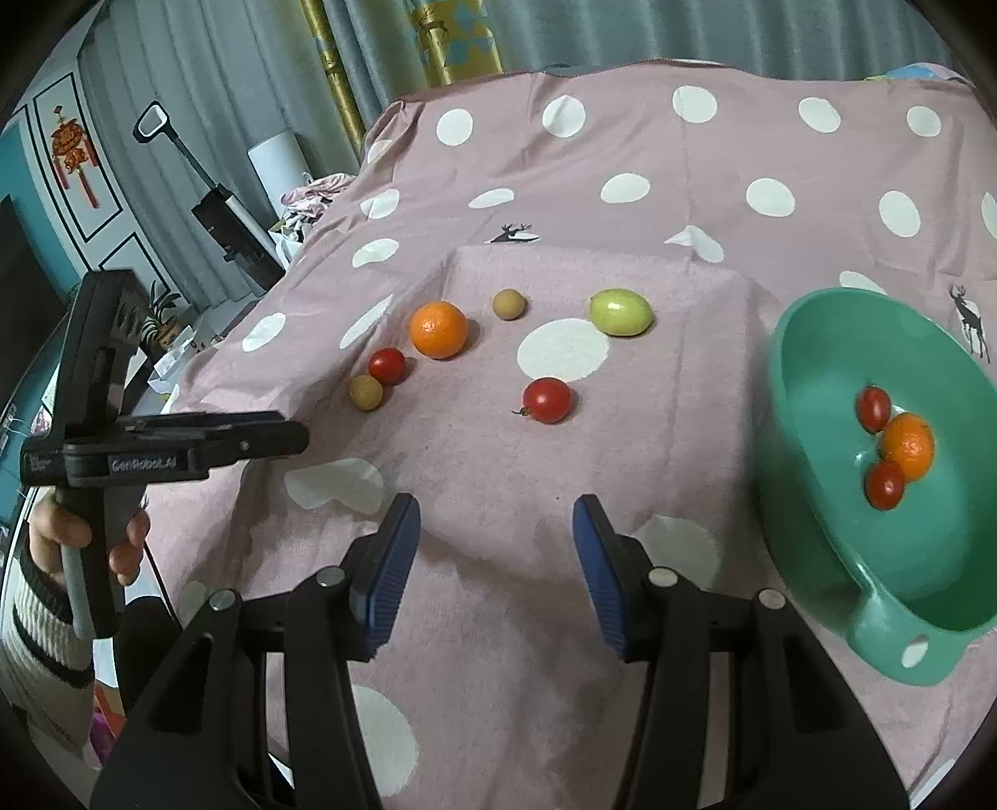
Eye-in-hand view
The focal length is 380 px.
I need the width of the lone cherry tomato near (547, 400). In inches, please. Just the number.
1.3

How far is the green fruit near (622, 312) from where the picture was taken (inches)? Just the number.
10.1

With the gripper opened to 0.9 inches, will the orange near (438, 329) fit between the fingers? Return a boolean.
false

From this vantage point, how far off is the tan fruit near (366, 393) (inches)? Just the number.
10.8

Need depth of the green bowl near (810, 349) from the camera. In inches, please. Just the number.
6.7

